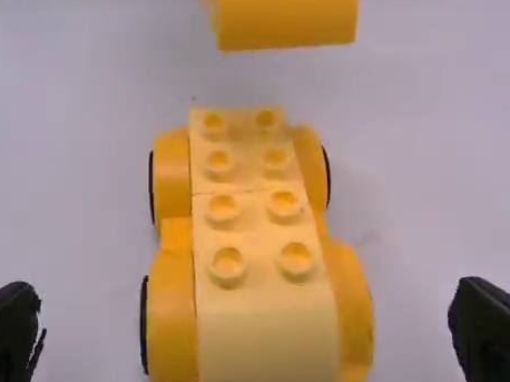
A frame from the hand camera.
Looking down the gripper's axis, how far ahead of the tips is the assembled yellow wheeled chassis seen at (260,284)? -> Roughly 0.006 metres
the move, not forward, that aims the claw at the assembled yellow wheeled chassis seen at (260,284)? -> 0.003 metres to the right; 0.001 metres up
